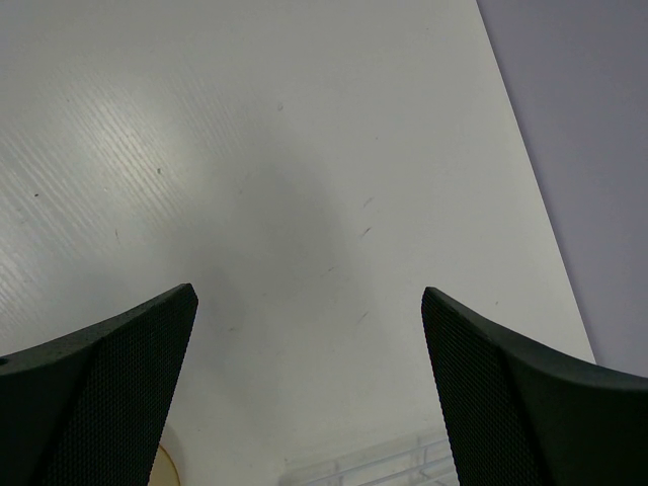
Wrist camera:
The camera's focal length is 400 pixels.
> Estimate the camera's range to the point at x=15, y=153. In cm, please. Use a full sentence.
The point at x=15, y=153 has a depth from the camera of 25.3 centimetres.
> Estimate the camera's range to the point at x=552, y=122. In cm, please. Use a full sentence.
The point at x=552, y=122 has a depth from the camera of 45.9 centimetres.
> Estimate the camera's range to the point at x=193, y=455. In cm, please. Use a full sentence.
The point at x=193, y=455 has a depth from the camera of 32.4 centimetres.
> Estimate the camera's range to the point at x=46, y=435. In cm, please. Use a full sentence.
The point at x=46, y=435 has a depth from the camera of 7.0 centimetres.
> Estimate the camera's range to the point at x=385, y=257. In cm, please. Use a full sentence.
The point at x=385, y=257 has a depth from the camera of 40.6 centimetres.
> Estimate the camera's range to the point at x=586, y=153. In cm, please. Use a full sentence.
The point at x=586, y=153 has a depth from the camera of 45.1 centimetres.
